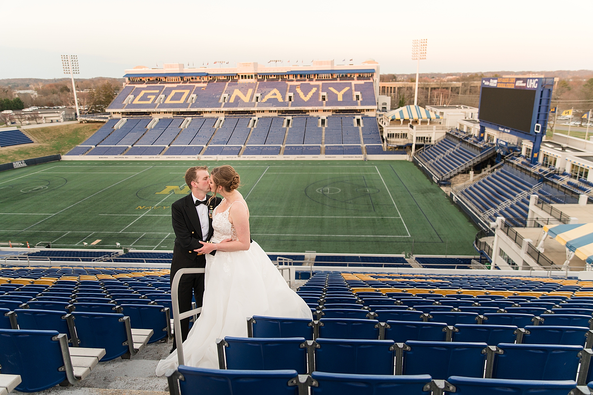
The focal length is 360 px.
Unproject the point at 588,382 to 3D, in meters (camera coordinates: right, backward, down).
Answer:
(2.70, -3.32, 1.71)

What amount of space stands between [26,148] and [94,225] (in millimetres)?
34036

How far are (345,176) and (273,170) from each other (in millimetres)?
8862

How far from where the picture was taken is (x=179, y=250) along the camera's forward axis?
4.41 m

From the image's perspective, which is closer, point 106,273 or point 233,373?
point 233,373

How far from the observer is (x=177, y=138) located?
178ft

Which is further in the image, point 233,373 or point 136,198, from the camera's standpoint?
point 136,198

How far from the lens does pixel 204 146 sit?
51.9 metres

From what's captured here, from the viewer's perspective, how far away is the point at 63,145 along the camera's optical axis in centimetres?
5384

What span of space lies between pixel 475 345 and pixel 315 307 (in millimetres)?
2991

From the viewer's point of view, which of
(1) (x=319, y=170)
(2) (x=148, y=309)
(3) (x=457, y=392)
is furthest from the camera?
(1) (x=319, y=170)

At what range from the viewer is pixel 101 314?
15.0ft

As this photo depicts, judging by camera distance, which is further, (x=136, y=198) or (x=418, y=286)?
(x=136, y=198)

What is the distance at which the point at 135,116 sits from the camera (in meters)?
63.2

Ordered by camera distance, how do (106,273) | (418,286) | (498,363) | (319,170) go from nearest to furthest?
1. (498,363)
2. (418,286)
3. (106,273)
4. (319,170)

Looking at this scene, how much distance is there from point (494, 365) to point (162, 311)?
432 centimetres

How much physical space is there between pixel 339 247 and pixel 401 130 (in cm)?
3296

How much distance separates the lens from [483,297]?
25.0 feet

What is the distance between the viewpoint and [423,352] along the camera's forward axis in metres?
3.33

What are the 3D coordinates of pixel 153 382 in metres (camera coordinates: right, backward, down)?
(-1.55, -3.89, 2.01)

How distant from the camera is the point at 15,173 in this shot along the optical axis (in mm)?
43500

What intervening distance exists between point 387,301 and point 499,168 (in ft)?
102

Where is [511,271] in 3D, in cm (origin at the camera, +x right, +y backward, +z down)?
(923, -1538, 319)
